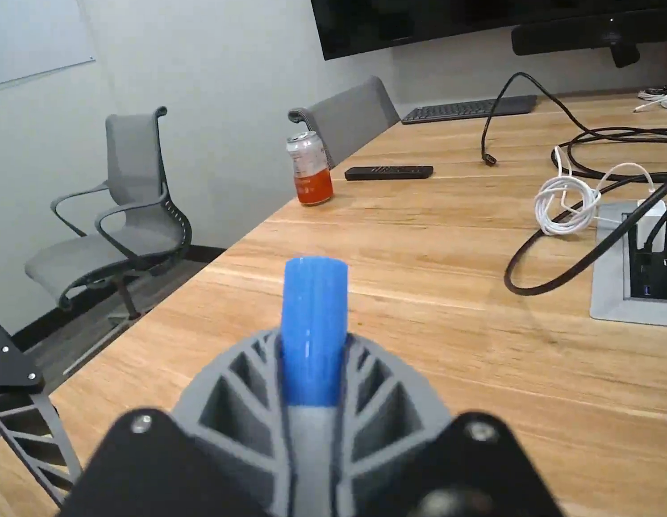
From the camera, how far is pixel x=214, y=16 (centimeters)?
Approximately 150.4 cm
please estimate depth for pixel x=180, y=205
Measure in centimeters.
Approximately 216.7 cm
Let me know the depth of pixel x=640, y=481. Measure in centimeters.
Approximately 23.7 cm
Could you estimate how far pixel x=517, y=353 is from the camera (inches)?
Approximately 14.0 in
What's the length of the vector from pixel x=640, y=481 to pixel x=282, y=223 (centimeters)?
Approximately 58.2 cm
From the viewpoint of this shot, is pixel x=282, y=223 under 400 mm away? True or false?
False
